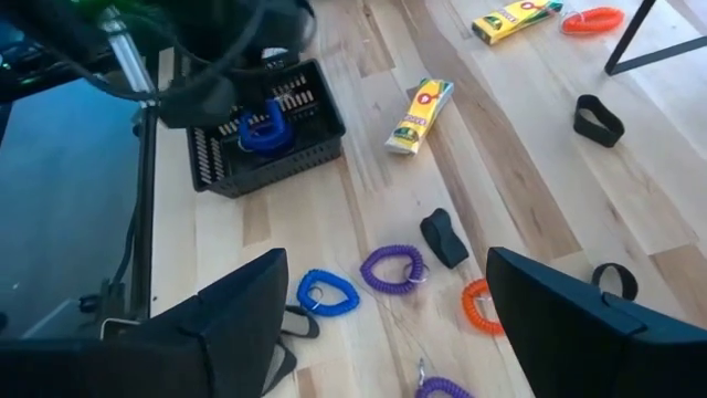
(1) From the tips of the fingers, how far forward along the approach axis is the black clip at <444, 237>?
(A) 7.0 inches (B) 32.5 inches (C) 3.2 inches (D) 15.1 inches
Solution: (A)
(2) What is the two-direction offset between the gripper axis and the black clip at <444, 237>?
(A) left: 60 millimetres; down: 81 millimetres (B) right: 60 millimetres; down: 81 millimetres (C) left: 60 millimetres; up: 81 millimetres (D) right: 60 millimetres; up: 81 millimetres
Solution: (B)
